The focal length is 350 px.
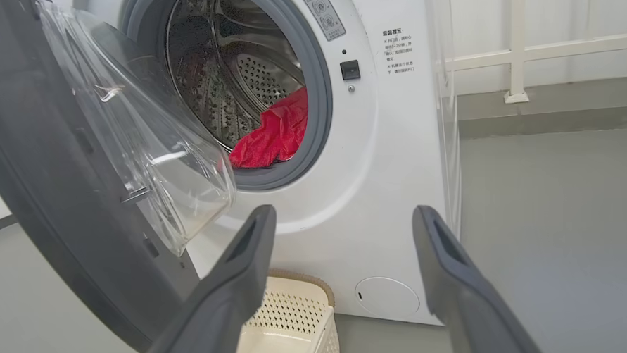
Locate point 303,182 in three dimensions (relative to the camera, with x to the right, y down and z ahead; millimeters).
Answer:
(-14, 8, 511)

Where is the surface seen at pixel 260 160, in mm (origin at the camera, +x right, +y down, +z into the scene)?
(-89, -28, 574)

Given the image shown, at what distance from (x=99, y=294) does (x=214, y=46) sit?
2.146 feet

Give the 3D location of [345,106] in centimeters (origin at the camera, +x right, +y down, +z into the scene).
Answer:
(4.0, -8.6, 41.6)

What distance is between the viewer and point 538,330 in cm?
50.4

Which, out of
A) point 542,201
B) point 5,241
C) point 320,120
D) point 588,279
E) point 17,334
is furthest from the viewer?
point 5,241

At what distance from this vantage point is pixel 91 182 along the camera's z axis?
200mm

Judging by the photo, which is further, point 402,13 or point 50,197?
point 402,13

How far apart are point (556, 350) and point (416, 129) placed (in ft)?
1.30

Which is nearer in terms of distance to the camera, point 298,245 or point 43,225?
point 43,225

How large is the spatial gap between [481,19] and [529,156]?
1.374ft

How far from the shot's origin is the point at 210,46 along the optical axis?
0.73 meters

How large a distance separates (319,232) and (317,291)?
0.340 feet

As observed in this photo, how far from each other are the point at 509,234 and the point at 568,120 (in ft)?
1.55

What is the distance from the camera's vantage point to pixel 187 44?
63.9 centimetres

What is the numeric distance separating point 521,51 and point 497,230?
56.4cm

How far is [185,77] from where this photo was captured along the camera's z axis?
63.9 cm

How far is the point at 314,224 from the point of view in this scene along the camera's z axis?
52.1 cm

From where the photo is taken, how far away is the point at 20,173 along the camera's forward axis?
16.9 centimetres

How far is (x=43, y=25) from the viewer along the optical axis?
0.760ft

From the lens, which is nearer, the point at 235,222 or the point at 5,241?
the point at 235,222

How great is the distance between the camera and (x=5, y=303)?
3.234 ft

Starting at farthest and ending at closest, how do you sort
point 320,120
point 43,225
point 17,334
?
point 17,334, point 320,120, point 43,225
